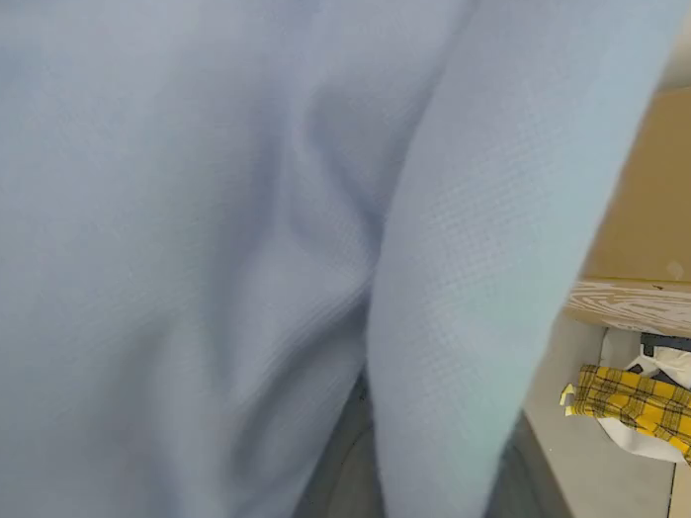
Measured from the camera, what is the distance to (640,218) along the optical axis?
1.814ft

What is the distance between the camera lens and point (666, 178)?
1.750 feet

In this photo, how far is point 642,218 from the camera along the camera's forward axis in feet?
1.807

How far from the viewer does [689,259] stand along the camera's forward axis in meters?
0.493
